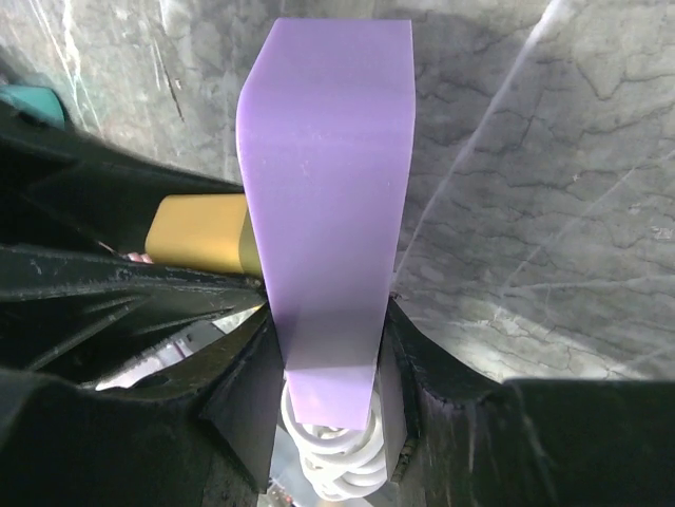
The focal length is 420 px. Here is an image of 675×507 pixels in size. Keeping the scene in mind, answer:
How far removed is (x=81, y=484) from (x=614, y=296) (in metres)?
0.12

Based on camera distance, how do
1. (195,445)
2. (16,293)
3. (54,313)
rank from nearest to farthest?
(195,445)
(16,293)
(54,313)

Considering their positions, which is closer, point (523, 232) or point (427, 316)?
point (523, 232)

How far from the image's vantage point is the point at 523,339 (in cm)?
14.3

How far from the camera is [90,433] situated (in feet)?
0.14

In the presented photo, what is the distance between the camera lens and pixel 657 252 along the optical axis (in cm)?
9.8

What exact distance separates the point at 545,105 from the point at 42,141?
0.480ft

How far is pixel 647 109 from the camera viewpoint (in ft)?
0.28

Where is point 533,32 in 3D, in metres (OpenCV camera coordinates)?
(0.041, -0.048, 0.090)

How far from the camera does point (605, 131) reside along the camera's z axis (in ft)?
0.30

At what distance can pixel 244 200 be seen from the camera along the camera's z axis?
0.445ft

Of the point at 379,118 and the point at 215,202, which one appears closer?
the point at 379,118

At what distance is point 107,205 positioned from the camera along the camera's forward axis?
5.86 inches

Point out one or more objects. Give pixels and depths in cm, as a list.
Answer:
- socket (322,158): 7.3 cm
- plug (201,236): 13.1 cm

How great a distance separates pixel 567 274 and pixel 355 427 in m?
0.11

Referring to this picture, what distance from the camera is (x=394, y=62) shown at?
79 mm

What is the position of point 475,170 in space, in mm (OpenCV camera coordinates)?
(37, -23, 119)

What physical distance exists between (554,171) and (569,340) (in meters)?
0.06
